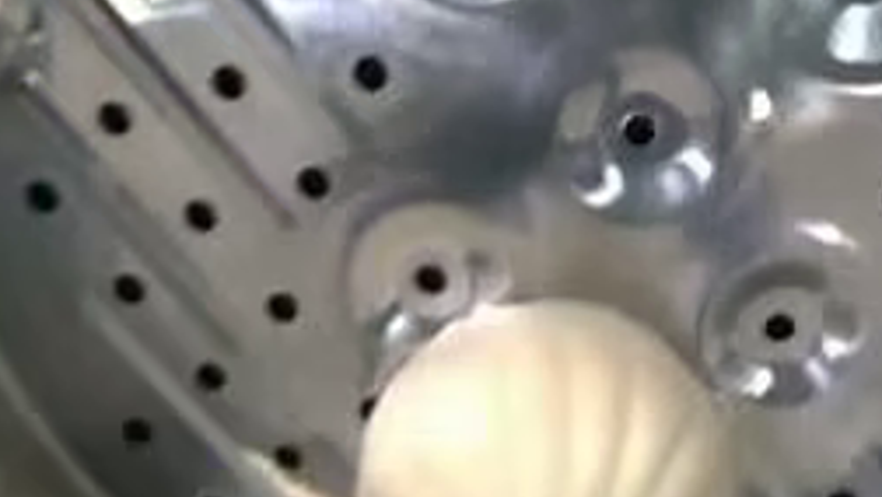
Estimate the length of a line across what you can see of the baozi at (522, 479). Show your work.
Physical size ≈ 7.9 cm
Opposite edges: (358, 479), (736, 479)
Size in pixels = 736 - 358 = 378 px
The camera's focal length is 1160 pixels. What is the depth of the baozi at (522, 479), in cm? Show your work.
Distance from the camera = focal length · physical size / size in pixels = 1160 · 7.9 / 378 = 24.2 cm
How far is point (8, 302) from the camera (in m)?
0.241
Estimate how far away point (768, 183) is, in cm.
23.0
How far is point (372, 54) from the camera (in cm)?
22.2
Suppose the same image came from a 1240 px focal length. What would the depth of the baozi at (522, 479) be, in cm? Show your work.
Distance from the camera = focal length · physical size / size in pixels = 1240 · 7.9 / 378 = 25.9 cm
